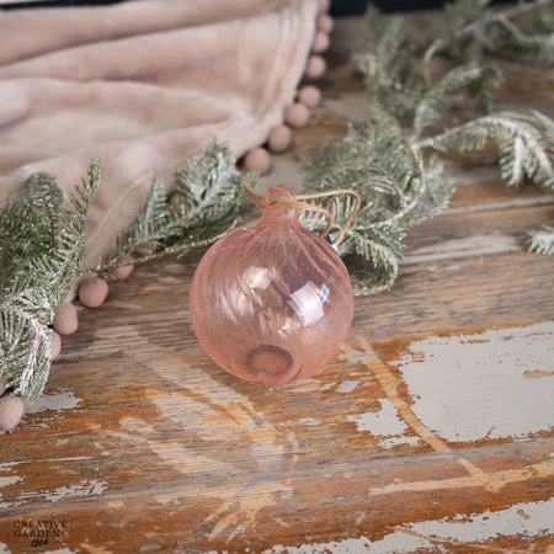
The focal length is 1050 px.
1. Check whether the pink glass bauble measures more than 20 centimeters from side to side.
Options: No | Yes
No
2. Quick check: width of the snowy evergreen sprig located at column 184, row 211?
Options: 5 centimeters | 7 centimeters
5 centimeters
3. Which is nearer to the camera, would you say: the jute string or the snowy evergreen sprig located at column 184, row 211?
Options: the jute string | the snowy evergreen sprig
the jute string
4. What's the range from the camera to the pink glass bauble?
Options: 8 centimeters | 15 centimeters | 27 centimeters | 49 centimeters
49 centimeters
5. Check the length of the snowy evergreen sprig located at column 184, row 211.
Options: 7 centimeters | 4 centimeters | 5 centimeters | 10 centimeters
10 centimeters
